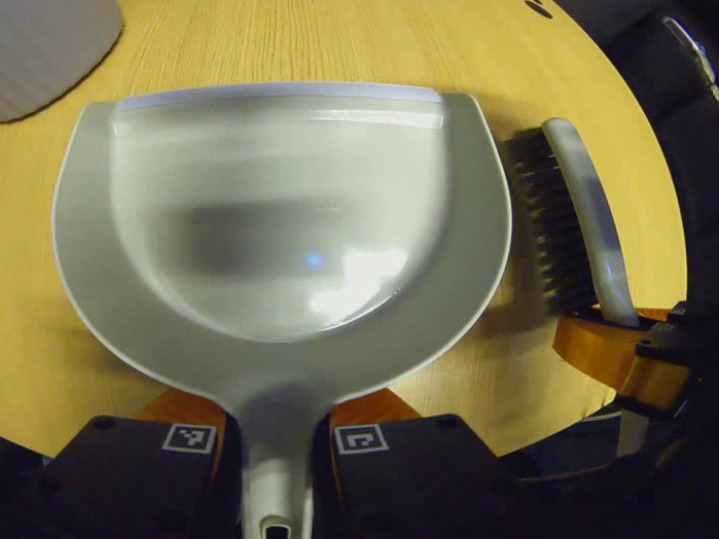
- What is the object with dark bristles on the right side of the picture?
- A brush
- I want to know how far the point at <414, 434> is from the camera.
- The camera sees the point at <414, 434> at a depth of 81 mm.
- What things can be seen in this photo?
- Dustpan, brush, wooden table, robot grippers, part of a white container
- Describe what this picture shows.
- A gripper holds a grey dustpan by its handle over a round wooden table, while another gripper on the right holds a brush with dark bristles.
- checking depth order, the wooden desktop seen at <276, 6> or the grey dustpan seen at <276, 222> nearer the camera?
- Looking at the wooden desktop seen at <276, 6> and the grey dustpan seen at <276, 222>, what sits nearer the lens is the grey dustpan.
